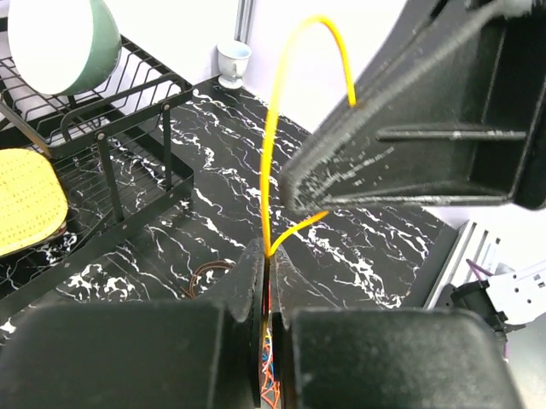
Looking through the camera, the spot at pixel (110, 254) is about 546 millimeters away.
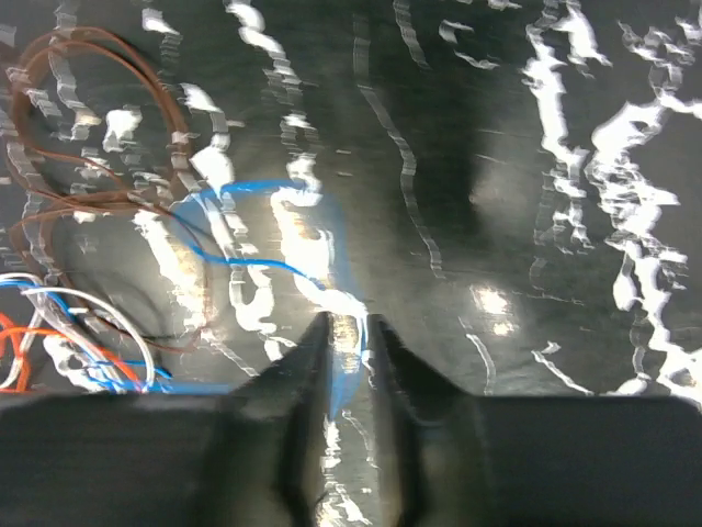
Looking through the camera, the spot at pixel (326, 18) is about 168 millimeters away.
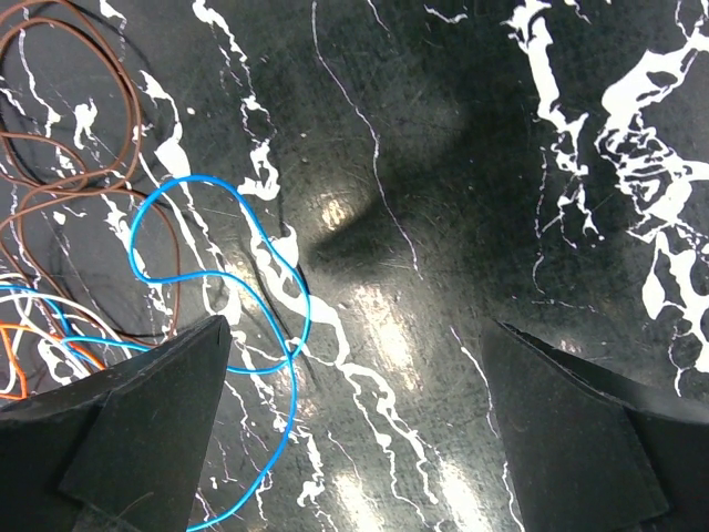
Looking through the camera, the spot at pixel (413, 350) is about 181 millimeters away.
